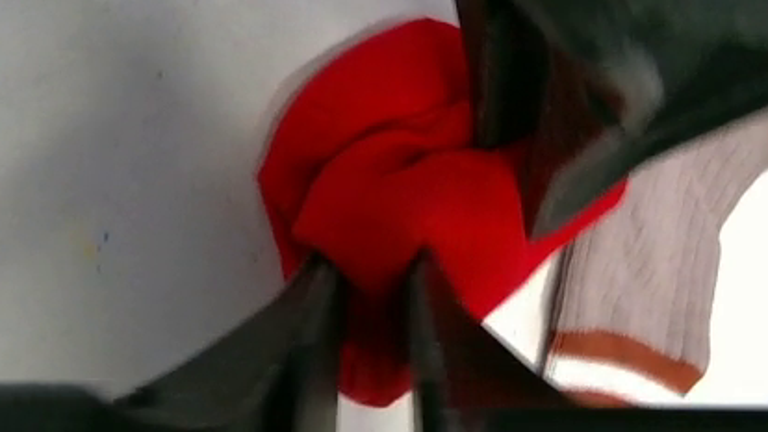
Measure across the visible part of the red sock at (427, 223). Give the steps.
Physical span ≈ 6.4 cm
Edge pixels: (304, 85), (500, 304)
Apparent span = √((500 − 304)² + (304 − 85)²) = 294 px
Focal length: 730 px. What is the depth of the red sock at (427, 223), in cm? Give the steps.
Depth = focal length × physical span / apparent span = 730 × 6.4 / 294 = 15.9 cm
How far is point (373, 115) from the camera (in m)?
0.160
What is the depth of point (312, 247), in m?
0.144
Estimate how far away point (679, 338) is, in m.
0.247
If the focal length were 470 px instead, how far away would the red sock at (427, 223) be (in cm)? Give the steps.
Depth = focal length × physical span / apparent span = 470 × 6.4 / 294 = 10.2 cm
